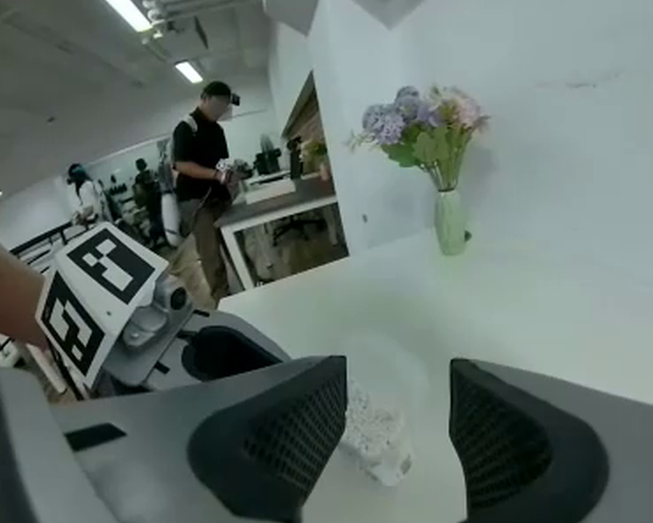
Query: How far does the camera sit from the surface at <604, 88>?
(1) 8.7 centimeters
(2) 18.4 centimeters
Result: 2
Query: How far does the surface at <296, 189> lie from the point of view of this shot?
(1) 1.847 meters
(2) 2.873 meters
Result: 1
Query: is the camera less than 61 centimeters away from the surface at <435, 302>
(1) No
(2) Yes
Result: 2
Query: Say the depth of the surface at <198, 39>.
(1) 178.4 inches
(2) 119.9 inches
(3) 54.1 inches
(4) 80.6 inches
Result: 2
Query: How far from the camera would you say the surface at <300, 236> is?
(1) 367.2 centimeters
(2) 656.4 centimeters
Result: 1
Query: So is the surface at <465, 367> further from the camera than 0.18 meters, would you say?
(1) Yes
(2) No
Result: 2
